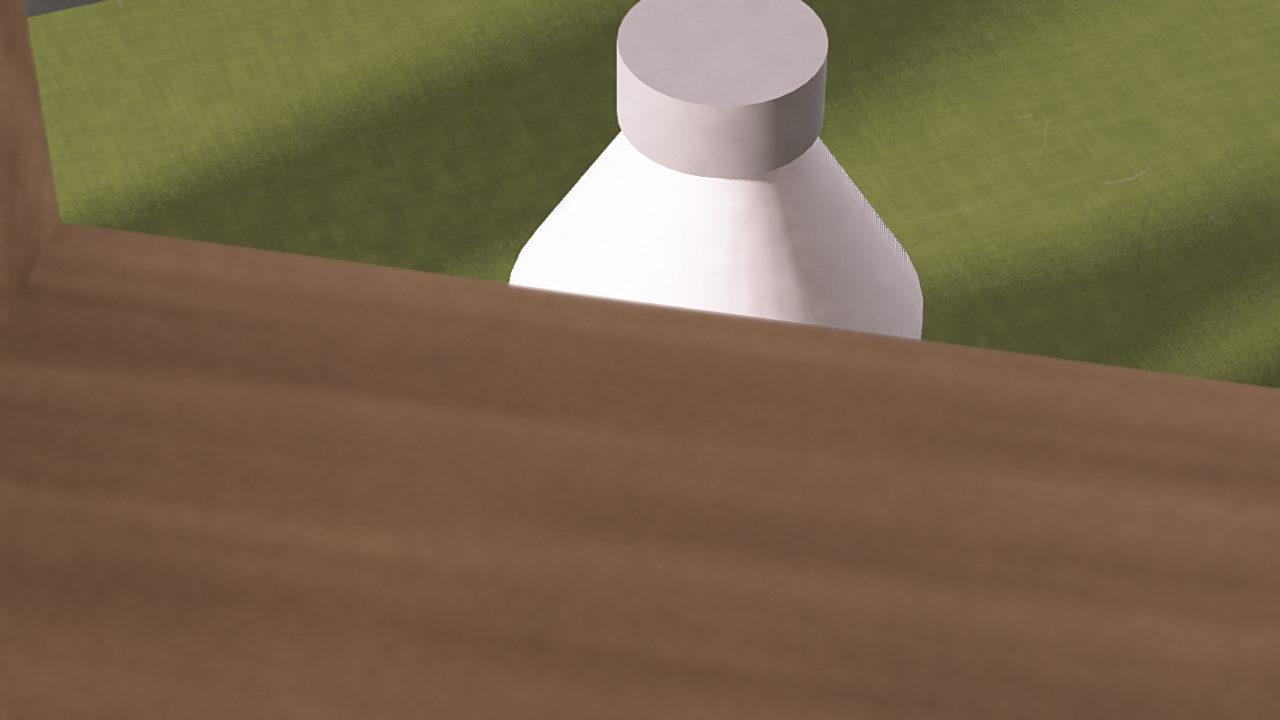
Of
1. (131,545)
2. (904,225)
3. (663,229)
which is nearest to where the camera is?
(131,545)

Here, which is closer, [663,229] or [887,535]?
[887,535]

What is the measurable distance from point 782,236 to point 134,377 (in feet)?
0.62

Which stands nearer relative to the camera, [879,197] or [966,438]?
[966,438]

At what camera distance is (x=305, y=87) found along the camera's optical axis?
686 millimetres

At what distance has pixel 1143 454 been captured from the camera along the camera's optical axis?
25.6 cm

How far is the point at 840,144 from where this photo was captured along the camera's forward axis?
0.67m

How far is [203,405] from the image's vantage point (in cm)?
26.0

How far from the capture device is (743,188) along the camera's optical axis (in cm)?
43.6

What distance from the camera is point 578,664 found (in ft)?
0.78

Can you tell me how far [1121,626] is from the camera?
9.52 inches

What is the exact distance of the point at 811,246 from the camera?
0.44 meters

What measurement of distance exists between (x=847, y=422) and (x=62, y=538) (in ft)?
0.22

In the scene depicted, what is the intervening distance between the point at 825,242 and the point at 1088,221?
221 millimetres

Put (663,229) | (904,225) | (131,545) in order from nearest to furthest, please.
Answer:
1. (131,545)
2. (663,229)
3. (904,225)

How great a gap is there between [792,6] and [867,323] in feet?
0.16

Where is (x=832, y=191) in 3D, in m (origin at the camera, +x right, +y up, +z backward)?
(0.028, 0.025, -0.447)

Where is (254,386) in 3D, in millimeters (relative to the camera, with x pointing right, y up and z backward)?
(-33, -2, -261)

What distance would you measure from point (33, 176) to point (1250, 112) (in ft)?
1.50

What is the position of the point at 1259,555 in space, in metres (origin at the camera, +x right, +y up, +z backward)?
(0.050, -0.016, -0.247)

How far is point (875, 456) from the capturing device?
0.838 feet
